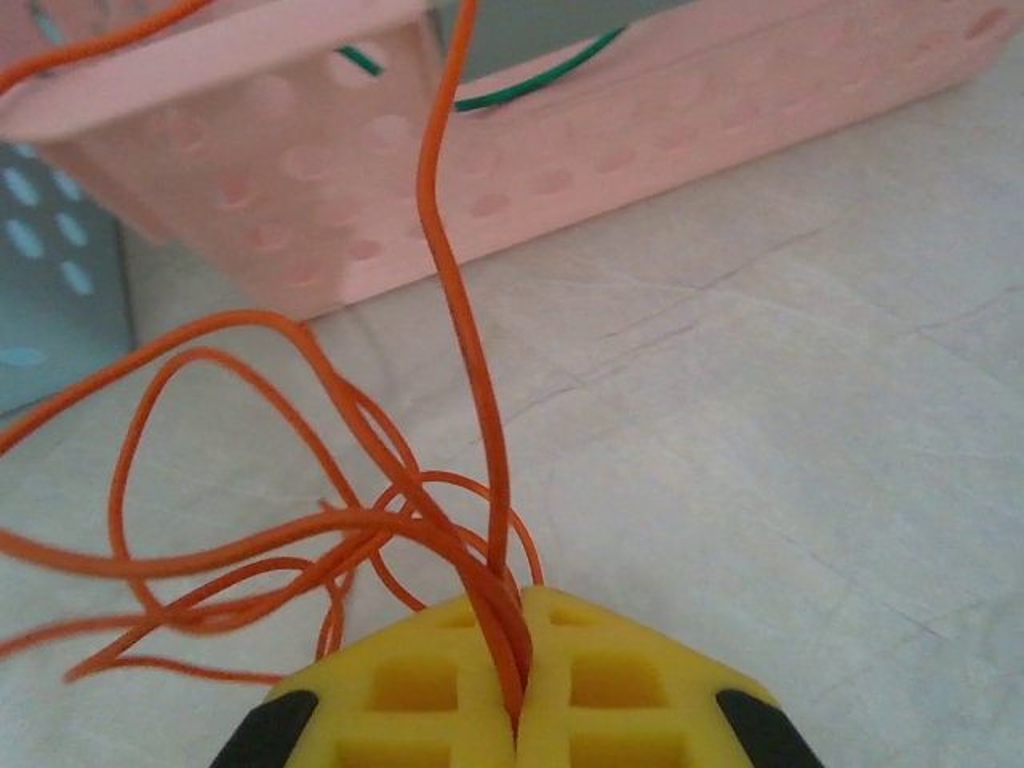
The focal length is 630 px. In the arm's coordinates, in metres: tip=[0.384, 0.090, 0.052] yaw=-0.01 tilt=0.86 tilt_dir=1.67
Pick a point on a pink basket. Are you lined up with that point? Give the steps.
Pink basket: at (240, 176)
Going straight down, the gripper lands at: (538, 629)
Error right in the picture ≈ -0.042 m
Error up in the picture ≈ 0.069 m
Picture right, in the arm's axes = (cos(yaw), sin(yaw)) = (cos(-0.01), sin(-0.01)) = (1.000, -0.010)
Picture up, in the arm's axes = (-sin(yaw), cos(yaw)) = (0.010, 1.000)
Move = error right × picture right + error up × picture up = -0.042 × (1.000, -0.010) + 0.069 × (0.010, 1.000) = (-0.041, 0.069) m
New position = tip + move = (0.384, 0.090) + (-0.041, 0.069) = (0.343, 0.159) m
Length of the move = √((-0.041)² + 0.069²) = 0.080 m
Lined up (within 0.02 m)? 0.080 ≥ 0.02, so no
